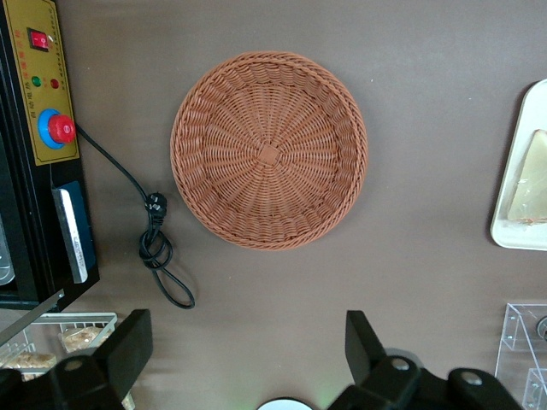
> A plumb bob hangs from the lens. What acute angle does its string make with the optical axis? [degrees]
around 15°
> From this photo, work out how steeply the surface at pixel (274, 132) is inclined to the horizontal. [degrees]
around 5°
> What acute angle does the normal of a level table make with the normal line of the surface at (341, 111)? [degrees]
around 64°
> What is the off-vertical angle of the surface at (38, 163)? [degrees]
around 3°
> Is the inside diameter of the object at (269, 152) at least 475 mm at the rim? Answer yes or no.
no
